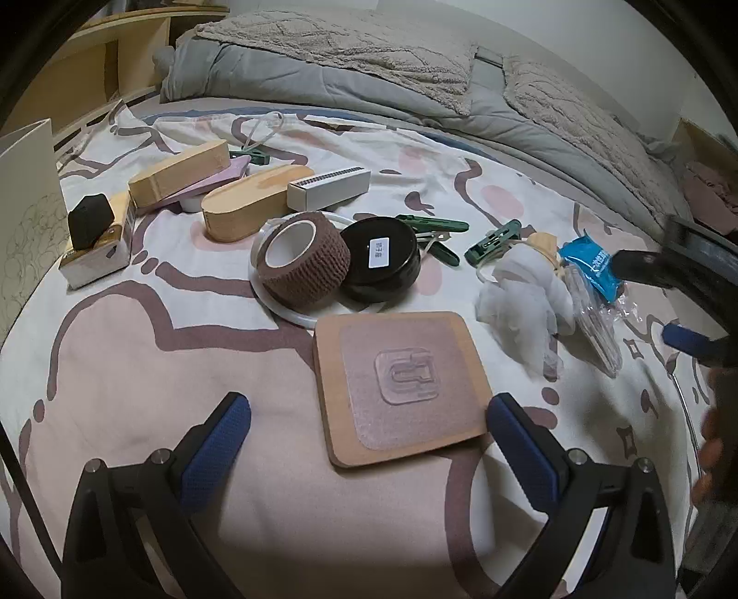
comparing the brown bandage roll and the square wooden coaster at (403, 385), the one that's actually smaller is the brown bandage roll.
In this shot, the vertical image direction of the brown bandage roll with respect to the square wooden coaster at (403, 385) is up.
